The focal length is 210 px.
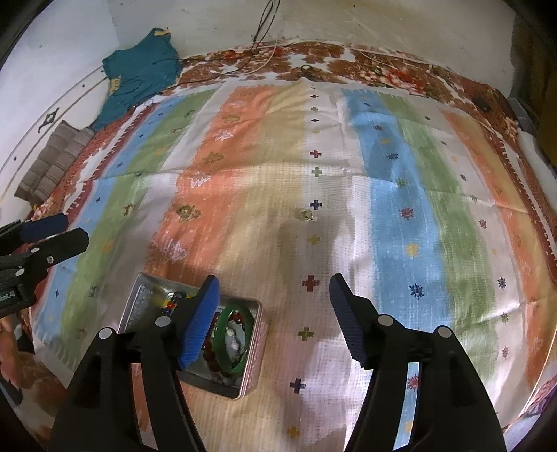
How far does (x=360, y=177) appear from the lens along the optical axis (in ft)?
0.999

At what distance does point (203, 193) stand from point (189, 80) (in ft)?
2.170

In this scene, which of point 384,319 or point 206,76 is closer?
point 384,319

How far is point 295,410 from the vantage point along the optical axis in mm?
154

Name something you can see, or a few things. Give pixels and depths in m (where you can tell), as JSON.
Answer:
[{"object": "green bangle", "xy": [232, 336]}, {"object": "metal tin", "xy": [256, 348], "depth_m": 0.163}]

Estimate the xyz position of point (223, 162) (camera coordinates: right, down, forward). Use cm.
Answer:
(-9.9, -11.8, 36.6)

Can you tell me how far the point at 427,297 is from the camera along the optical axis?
0.215m

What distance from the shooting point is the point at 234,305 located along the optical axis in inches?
7.20

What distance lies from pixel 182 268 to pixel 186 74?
85.1 centimetres

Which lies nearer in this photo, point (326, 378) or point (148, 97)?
point (326, 378)

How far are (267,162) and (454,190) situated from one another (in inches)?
14.01

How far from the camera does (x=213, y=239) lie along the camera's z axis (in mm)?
287

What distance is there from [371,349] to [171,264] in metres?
0.275

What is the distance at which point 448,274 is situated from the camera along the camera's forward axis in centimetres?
22.5

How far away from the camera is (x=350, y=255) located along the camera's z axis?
10.00 inches

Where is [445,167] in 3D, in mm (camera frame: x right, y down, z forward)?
(346, -126, 331)

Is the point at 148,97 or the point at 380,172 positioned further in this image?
the point at 148,97

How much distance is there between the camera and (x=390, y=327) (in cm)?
7.0
